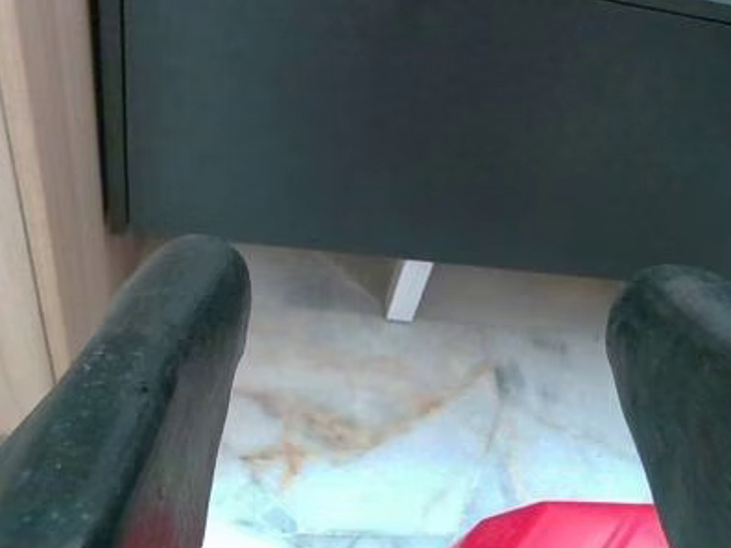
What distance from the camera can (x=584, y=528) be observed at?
39.0cm

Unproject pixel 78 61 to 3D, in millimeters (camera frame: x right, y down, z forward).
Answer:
(-217, -161, 562)

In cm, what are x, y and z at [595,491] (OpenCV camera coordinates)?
(28.6, 27.0, 92.3)

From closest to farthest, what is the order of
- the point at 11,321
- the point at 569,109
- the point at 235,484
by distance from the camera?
1. the point at 11,321
2. the point at 569,109
3. the point at 235,484

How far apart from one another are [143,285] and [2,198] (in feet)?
1.52

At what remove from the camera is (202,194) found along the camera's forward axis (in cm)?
72.2

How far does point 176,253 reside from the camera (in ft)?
0.32

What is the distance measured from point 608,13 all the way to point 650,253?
1.035ft

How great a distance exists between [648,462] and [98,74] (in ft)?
2.04

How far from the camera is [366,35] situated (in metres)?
0.61

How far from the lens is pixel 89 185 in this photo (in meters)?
0.65

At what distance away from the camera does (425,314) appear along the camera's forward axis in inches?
41.73

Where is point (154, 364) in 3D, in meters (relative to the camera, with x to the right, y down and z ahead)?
(-0.020, 0.008, 0.070)

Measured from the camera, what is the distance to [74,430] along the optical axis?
0.06 m

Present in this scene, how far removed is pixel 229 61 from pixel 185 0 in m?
0.06

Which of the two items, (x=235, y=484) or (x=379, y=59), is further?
(x=235, y=484)

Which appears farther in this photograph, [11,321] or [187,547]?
[11,321]

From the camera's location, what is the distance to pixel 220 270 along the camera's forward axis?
94 mm

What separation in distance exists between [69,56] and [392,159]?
0.30 m

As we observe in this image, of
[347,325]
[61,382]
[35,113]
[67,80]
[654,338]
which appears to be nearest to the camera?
[61,382]

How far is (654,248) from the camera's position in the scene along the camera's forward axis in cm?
82.1

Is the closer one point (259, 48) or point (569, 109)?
point (259, 48)
